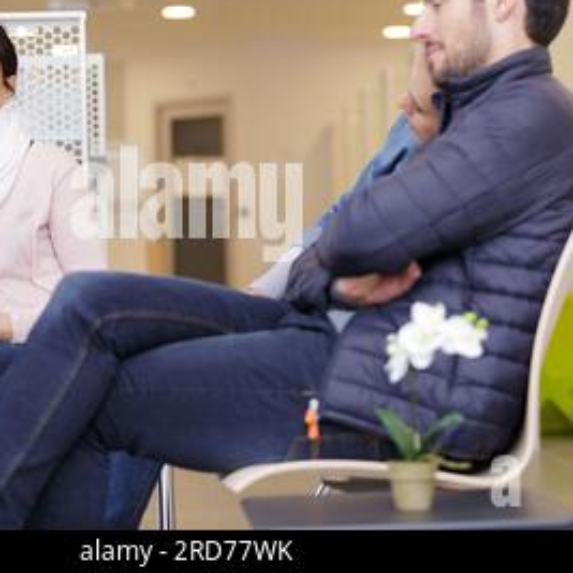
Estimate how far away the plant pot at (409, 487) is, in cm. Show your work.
Edge pixels: (412, 461), (412, 512)
True span ≈ 6.4 cm
Apparent span = 512 − 461 = 51 px
Focal length ≈ 1640 px
Distance = focal length × true span / apparent span = 1640 × 6.4 / 51 = 205.8 cm
